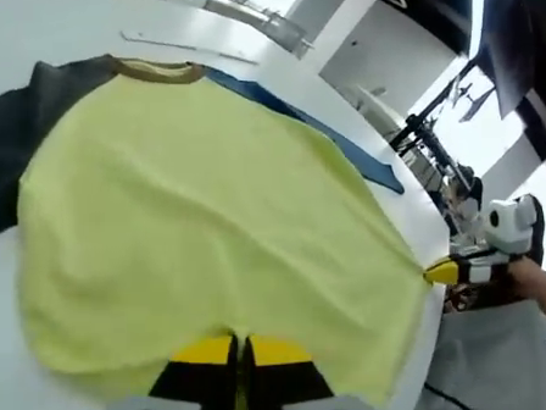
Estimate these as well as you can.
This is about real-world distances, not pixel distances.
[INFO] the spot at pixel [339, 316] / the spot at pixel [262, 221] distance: 9.1 centimetres
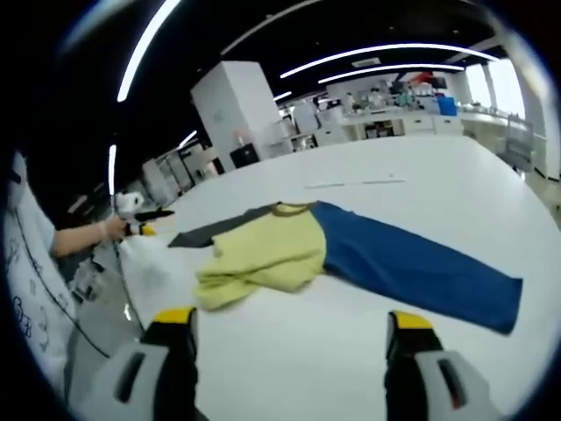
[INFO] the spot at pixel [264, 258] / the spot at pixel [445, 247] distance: 31.3 centimetres
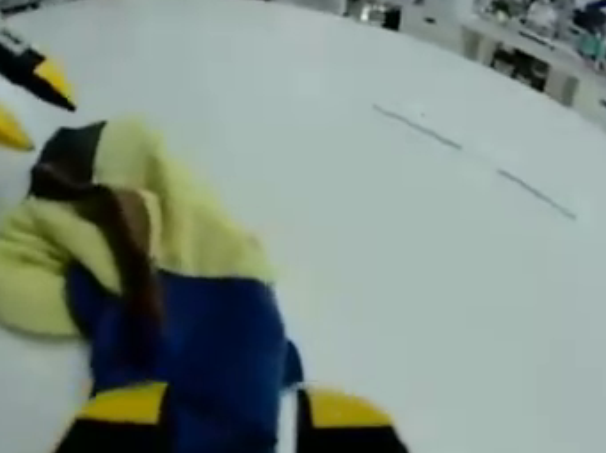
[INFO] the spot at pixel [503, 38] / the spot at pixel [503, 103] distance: 182.5 centimetres
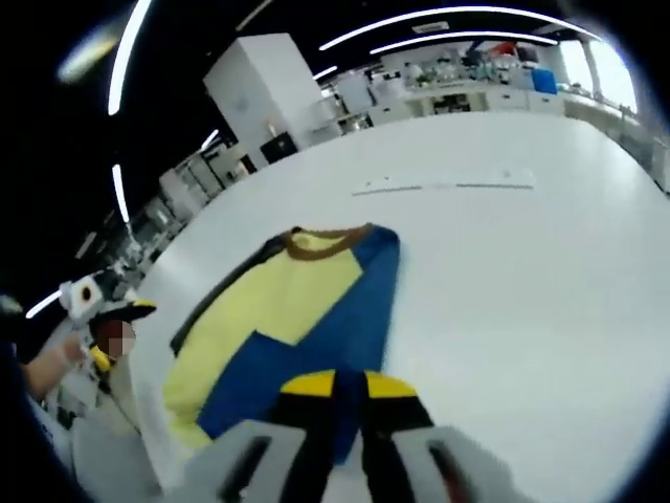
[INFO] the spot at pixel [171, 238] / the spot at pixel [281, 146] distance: 374.7 centimetres
